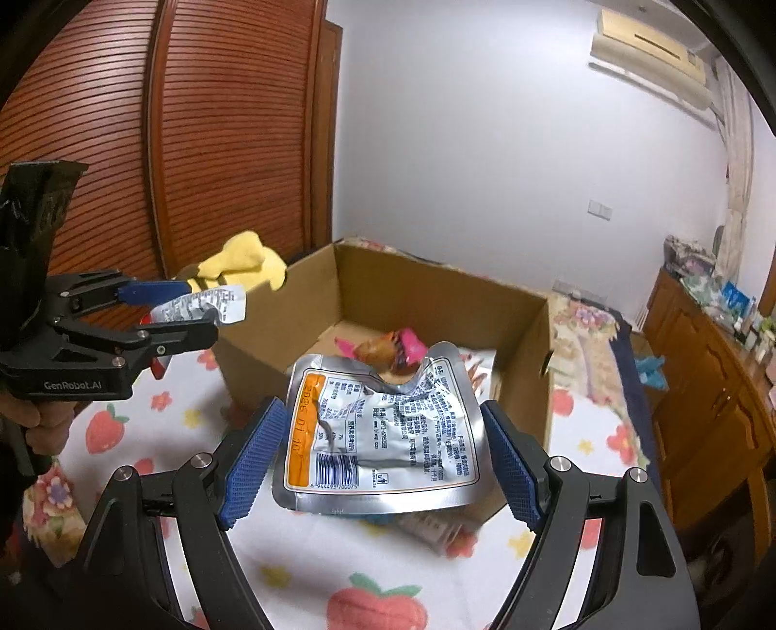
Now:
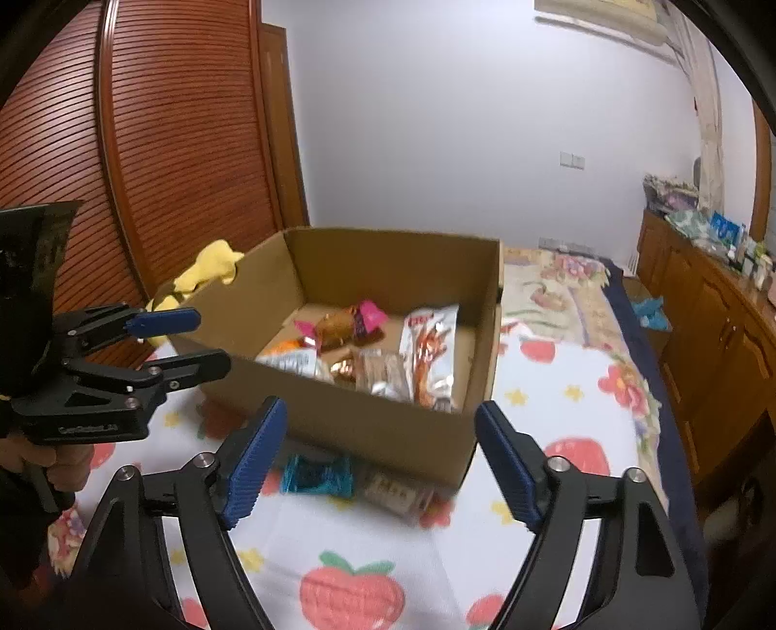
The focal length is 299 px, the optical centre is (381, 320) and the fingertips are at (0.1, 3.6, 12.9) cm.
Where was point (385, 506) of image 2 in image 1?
[418, 535]
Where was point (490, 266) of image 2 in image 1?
[531, 320]
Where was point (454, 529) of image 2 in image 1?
[475, 559]
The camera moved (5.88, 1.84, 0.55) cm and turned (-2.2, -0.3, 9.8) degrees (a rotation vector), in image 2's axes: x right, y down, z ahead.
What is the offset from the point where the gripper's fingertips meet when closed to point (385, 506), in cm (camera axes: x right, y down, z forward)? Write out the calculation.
In image 1: (418, 535)
Lens distortion: too large to triangulate
Estimated depth ≈ 21.2 cm
Right of the camera ≈ 0.3 cm
Down from the camera ≈ 15.3 cm
From the fingertips = (right, down, depth) − fingertips = (0.3, 15.3, 21.2) − (0.1, 3.6, 12.9) = (0.2, 11.7, 8.3) cm
If I closed now, would that point be between the fingertips? no
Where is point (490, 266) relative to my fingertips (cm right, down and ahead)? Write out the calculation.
In image 1: (531, 320)
Lens distortion: too large to triangulate
Estimated depth ≈ 32.9 cm
Right of the camera ≈ 12.7 cm
Down from the camera ≈ -6.3 cm
From the fingertips = (right, down, depth) − fingertips = (12.7, -6.3, 32.9) − (0.1, 3.6, 12.9) = (12.6, -9.9, 20.0) cm
If I closed now, would that point be between the fingertips? no
